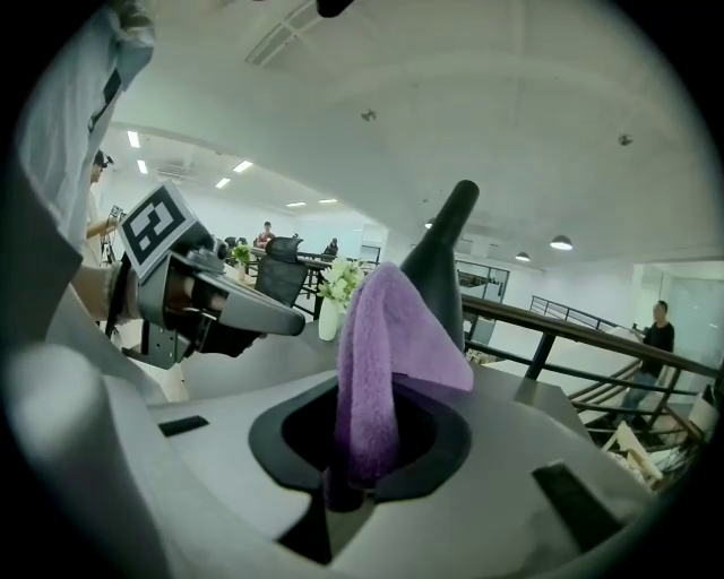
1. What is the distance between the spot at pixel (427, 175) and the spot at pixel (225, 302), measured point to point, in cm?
~416.0 centimetres
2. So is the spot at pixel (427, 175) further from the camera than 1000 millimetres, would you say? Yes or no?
yes
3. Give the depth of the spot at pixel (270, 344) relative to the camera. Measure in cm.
~54.9 centimetres
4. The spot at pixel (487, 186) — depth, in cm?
~301.9 centimetres
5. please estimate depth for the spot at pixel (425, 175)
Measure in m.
~3.196 metres
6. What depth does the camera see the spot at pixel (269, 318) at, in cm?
~13.7 centimetres
